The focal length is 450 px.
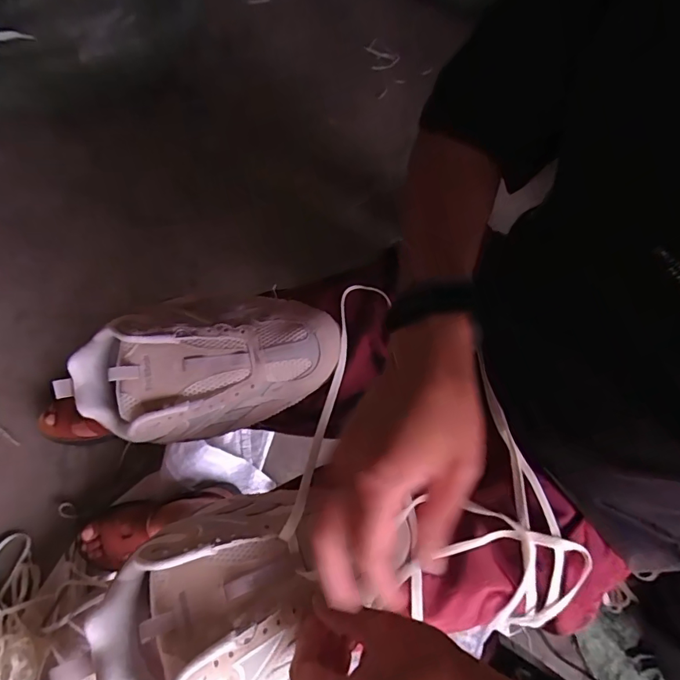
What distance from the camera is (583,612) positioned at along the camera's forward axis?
15.50 inches

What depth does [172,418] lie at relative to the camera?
0.389 meters

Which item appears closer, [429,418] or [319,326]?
[429,418]

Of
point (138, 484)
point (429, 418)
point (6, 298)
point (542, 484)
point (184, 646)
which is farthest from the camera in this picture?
point (6, 298)

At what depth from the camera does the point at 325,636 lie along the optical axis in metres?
0.319

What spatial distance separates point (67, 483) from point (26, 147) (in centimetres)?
75.2

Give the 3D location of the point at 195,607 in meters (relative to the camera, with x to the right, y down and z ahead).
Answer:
(-0.104, 0.191, 0.323)

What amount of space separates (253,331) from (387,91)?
3.210 feet

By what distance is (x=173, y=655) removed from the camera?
0.308 m

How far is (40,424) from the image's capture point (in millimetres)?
863

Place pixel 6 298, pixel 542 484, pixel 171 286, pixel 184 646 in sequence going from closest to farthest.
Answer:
1. pixel 184 646
2. pixel 542 484
3. pixel 171 286
4. pixel 6 298

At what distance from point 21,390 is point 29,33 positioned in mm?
705

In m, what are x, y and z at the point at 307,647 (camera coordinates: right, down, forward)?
(-0.022, 0.209, 0.309)

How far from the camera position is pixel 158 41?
106.9cm

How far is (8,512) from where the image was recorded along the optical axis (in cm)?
82.8

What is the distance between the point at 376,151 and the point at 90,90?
68.2 centimetres

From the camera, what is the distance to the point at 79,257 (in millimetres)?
1111

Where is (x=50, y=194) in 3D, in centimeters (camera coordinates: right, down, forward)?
(-68.7, -34.6, 105.2)

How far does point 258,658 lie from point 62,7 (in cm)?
116.2

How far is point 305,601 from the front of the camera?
13.13 inches

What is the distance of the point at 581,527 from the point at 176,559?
324 mm

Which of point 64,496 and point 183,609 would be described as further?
point 64,496

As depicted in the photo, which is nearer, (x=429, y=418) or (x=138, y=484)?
(x=429, y=418)
